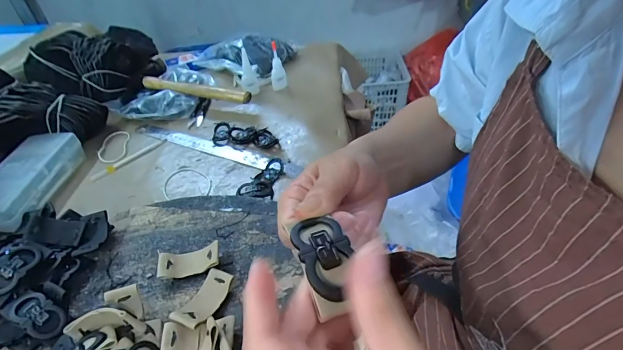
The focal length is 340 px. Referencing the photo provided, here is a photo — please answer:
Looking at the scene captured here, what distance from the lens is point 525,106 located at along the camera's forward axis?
230 mm

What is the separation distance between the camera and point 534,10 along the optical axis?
21.3 centimetres

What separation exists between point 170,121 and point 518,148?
49.5 centimetres

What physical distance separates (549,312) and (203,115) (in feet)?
1.786

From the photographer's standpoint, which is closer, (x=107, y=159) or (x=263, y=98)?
(x=107, y=159)

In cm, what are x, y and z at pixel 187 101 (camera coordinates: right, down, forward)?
(-20.3, -12.1, 56.4)

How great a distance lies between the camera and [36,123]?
45.5 cm

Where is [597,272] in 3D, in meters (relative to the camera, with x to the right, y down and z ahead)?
(0.141, 0.048, 0.170)

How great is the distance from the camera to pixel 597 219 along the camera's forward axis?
0.169m

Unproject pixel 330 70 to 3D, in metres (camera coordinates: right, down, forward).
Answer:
(0.040, -0.216, 0.710)

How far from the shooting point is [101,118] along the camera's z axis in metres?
0.523

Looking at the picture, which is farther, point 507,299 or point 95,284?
point 95,284

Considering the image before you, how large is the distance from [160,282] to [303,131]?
0.968 ft

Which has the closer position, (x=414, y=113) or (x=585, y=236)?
(x=585, y=236)

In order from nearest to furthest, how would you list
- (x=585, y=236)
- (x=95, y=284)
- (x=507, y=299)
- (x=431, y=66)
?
(x=585, y=236) → (x=507, y=299) → (x=95, y=284) → (x=431, y=66)

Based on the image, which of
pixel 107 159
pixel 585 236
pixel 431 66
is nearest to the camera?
pixel 585 236

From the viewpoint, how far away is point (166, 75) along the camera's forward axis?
1.986 ft

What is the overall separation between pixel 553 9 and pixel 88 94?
621 mm

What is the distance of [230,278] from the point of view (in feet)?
1.052

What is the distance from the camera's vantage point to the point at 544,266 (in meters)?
0.200

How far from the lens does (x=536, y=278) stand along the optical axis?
0.201 meters

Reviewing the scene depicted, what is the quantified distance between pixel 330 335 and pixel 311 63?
0.626 metres

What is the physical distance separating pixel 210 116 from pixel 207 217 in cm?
23.9
